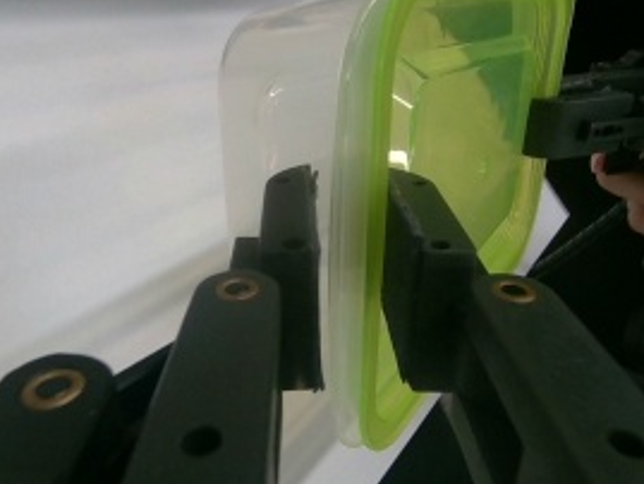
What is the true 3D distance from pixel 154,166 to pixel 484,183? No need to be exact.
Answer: The distance is about 141 millimeters.
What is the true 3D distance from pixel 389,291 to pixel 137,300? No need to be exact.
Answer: The distance is about 131 millimeters.
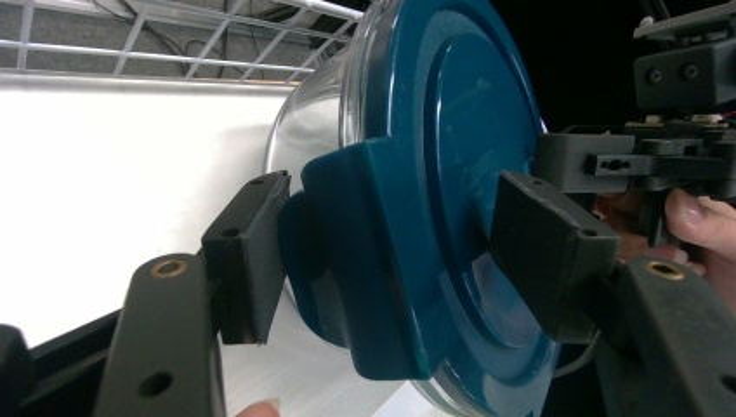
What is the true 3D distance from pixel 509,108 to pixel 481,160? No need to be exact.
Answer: The distance is about 54 millimeters.
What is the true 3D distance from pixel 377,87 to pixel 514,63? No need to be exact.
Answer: The distance is about 112 millimeters.
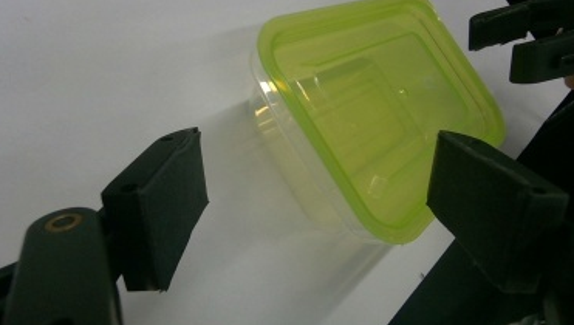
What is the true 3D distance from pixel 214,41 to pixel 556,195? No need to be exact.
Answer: The distance is about 171 millimeters.
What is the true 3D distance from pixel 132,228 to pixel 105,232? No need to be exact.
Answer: The distance is about 6 millimeters.
